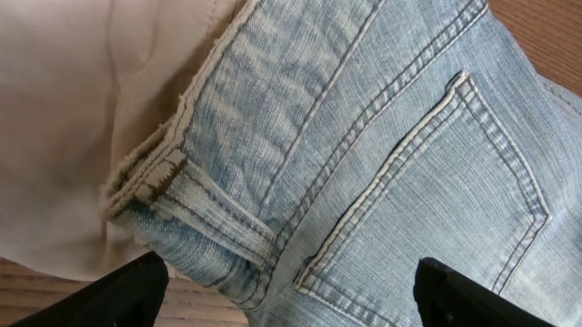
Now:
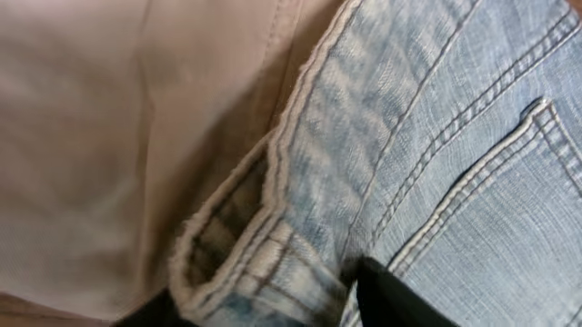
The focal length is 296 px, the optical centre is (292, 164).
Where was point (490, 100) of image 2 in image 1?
[414, 73]
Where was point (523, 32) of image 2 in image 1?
[436, 13]
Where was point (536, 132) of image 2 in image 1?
[459, 102]
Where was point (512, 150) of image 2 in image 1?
[440, 119]
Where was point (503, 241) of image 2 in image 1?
[438, 200]
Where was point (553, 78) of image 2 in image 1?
[468, 54]
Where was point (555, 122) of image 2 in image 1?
[474, 92]
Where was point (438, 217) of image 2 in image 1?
[379, 181]
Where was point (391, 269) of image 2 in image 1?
[339, 228]
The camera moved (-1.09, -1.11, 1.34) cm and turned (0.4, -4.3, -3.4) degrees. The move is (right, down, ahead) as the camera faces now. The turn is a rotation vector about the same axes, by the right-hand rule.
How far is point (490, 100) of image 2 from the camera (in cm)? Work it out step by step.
Match in image 1: (414, 73)
Lens distortion: small
Without the rotation = (414, 73) rotated by (-0.4, 4.3, 3.4) degrees = (446, 80)
Parallax in x = 446 - 490 = -44 px
Pixels from centre = 446 - 292 = 154 px
Depth = (focal length * move right - pixels from centre * move ahead) / parallax = (296 * (-1.09) - 154 * 1.34) / (-44) = (-322.64 - 206.36) / (-44) = -529 / (-44) = 12.0 cm
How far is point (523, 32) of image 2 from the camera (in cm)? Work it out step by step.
Match in image 1: (436, 13)
Lens distortion: small
Without the rotation = (436, 13) rotated by (-0.4, 4.3, 3.4) degrees = (473, 19)
Parallax in x = 473 - 523 = -50 px
Pixels from centre = 473 - 292 = 181 px
Depth = (focal length * move right - pixels from centre * move ahead) / parallax = (296 * (-1.09) - 181 * 1.34) / (-50) = (-322.64 - 242.54) / (-50) = -565.18 / (-50) = 11.3 cm
